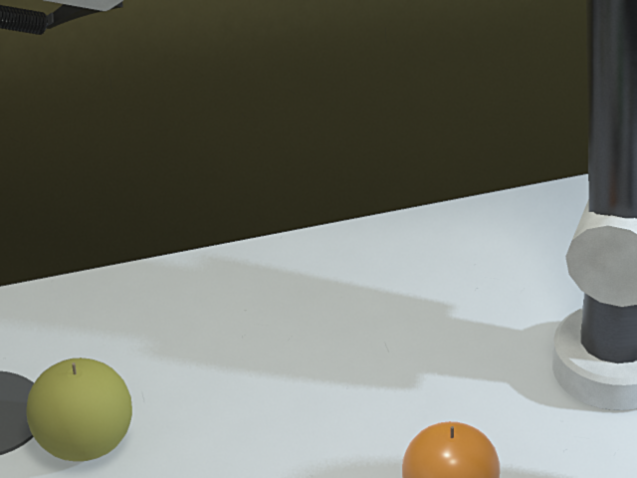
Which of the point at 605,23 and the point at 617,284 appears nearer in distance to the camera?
the point at 605,23

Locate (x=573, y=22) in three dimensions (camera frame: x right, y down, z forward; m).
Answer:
(0.261, -0.221, 2.017)

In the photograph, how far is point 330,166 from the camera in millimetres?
2042

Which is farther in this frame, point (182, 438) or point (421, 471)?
point (182, 438)

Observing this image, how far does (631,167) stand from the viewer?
146.8 centimetres

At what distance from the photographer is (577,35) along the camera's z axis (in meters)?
2.029

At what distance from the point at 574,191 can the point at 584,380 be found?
29.0 centimetres

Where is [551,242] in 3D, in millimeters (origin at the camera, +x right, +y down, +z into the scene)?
(209, 3, 1766)

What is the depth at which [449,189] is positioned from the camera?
2105 millimetres

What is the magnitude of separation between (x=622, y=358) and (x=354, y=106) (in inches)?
20.57

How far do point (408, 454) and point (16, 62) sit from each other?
2.008 feet

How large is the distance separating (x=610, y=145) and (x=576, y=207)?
34.7 cm

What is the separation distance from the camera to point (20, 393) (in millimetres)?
1618

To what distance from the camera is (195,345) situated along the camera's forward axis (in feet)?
5.470

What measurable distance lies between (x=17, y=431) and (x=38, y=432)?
61 mm

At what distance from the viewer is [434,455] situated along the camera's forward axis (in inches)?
57.75

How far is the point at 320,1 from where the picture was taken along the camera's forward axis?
1917 millimetres

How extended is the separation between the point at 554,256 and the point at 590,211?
233 millimetres

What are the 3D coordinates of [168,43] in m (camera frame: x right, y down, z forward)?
(-0.144, -0.188, 1.897)

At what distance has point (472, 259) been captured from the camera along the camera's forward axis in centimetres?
175.0

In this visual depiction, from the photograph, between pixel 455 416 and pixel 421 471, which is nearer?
pixel 421 471
